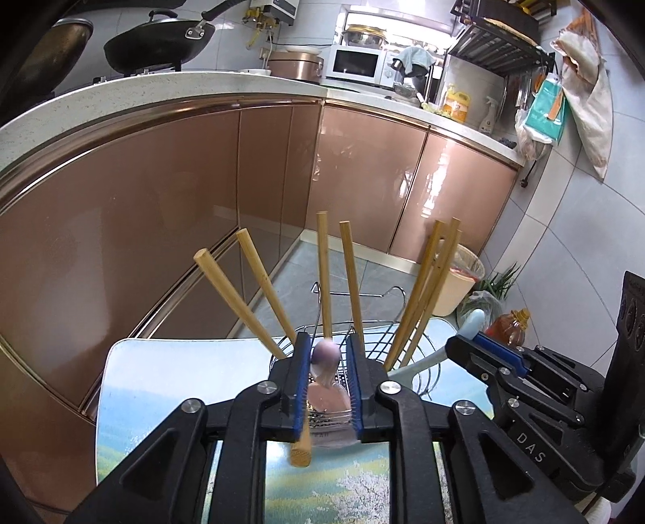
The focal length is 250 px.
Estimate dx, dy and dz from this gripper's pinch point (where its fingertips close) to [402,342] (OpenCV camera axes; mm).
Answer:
(71, 29, 91)

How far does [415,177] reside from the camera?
3.114 ft

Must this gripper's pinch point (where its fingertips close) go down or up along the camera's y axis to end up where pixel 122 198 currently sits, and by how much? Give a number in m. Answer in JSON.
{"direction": "up", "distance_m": 0.137}

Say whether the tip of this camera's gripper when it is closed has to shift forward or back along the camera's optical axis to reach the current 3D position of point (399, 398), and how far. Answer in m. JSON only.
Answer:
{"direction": "back", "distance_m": 0.058}

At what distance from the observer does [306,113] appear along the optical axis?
29.45 inches

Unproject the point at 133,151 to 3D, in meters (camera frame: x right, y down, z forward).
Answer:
(-0.258, -0.164, 0.224)

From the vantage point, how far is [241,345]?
32.4 centimetres

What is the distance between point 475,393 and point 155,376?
0.474 m

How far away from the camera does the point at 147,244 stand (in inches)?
12.45

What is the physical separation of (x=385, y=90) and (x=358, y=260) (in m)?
1.029

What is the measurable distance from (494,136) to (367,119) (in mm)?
821

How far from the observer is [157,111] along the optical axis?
0.228 metres

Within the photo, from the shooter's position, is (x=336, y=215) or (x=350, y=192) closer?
(x=350, y=192)

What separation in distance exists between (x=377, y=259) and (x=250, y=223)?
2.501ft

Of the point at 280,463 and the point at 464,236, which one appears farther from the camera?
the point at 464,236

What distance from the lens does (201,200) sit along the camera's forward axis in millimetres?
419

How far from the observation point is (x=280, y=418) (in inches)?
2.70

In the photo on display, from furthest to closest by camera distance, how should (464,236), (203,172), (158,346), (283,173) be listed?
(464,236), (283,173), (203,172), (158,346)

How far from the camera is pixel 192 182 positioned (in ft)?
1.228

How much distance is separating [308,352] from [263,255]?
777 mm

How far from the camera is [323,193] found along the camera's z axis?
1.120m

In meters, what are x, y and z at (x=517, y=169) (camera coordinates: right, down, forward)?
(0.805, -0.447, 0.757)

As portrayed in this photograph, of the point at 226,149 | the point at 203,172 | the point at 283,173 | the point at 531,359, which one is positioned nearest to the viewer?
the point at 531,359

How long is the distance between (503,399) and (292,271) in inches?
42.86

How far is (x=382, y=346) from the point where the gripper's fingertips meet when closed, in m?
0.258

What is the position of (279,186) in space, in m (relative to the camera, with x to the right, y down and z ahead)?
(-0.158, -0.290, 0.774)
